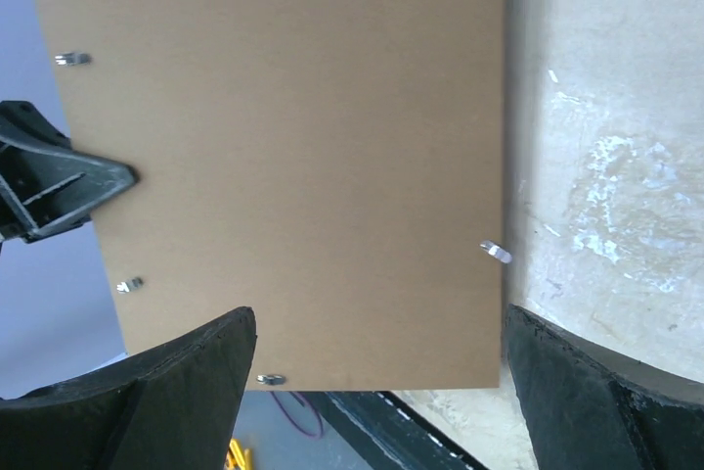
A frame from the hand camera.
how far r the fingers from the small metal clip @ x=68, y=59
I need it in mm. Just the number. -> 283
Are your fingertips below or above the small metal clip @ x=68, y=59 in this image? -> below
